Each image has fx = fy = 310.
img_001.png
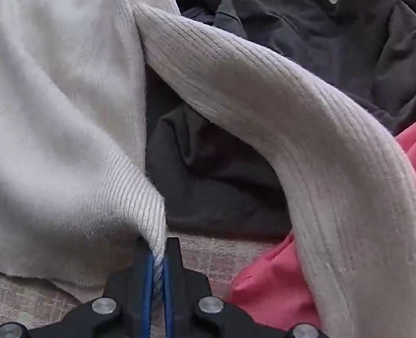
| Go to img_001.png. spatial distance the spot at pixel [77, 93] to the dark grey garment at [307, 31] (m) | 0.183 |
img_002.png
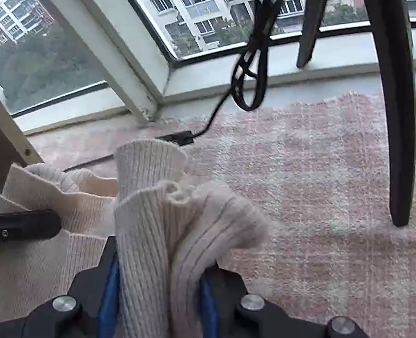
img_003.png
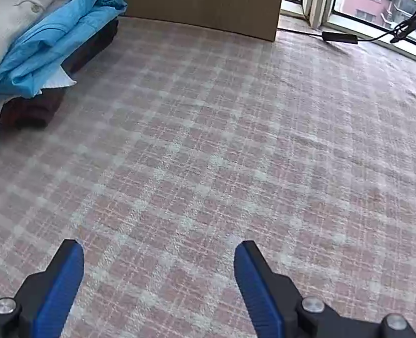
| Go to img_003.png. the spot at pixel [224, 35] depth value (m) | 0.496 |
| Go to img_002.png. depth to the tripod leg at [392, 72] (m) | 0.110 |
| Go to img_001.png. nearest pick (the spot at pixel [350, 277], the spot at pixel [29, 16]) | spot at pixel [350, 277] |
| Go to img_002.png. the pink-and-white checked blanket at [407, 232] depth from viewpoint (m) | 0.151 |
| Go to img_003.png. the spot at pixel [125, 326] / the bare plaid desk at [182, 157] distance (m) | 0.182 |
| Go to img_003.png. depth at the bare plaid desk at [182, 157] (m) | 0.329 |
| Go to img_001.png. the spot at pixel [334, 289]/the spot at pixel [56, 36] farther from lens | spot at pixel [56, 36] |
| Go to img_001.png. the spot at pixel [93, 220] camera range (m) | 0.140 |
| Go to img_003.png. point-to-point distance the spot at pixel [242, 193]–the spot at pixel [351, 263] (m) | 0.132 |
